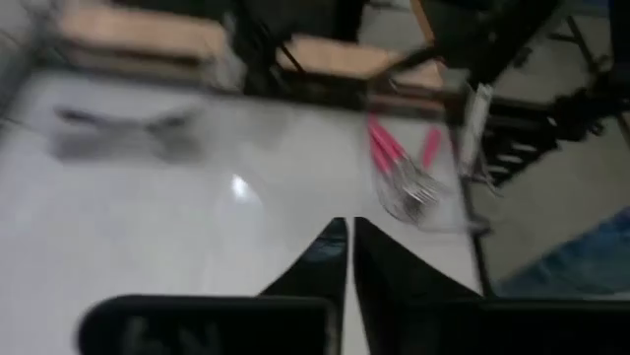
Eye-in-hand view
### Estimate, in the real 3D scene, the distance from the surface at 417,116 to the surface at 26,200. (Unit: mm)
623 millimetres

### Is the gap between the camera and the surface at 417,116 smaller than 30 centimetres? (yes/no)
no

